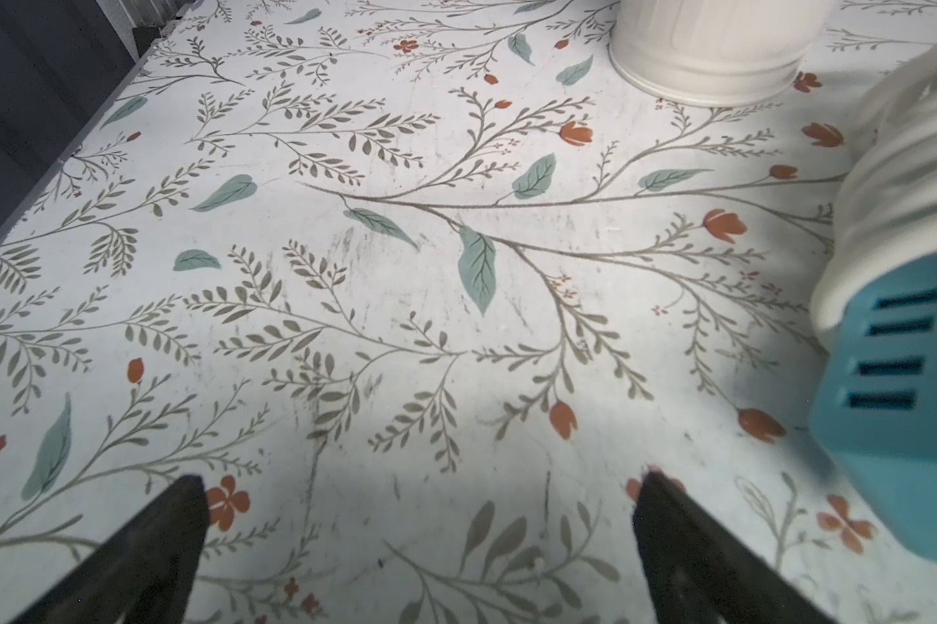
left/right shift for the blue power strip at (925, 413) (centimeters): 10.8 to the right
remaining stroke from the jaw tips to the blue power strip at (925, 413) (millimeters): 5
